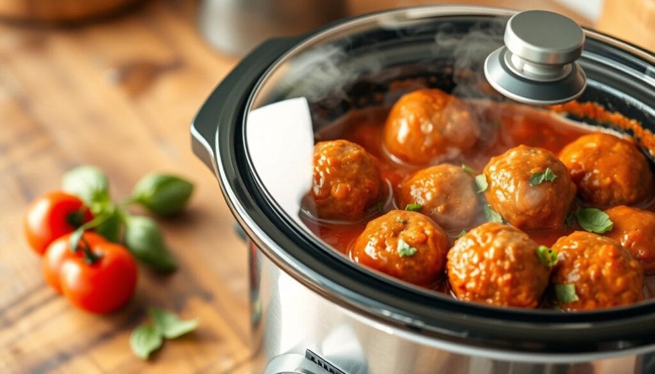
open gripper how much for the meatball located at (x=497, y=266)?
0.042 m.
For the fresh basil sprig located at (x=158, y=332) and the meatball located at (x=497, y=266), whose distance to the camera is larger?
The fresh basil sprig.
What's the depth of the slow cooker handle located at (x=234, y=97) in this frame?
0.595 m.
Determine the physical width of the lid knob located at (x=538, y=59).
0.045 m.
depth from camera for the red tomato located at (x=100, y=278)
0.710 m.
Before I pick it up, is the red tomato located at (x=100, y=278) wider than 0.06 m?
No.
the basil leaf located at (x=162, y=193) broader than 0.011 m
Yes.
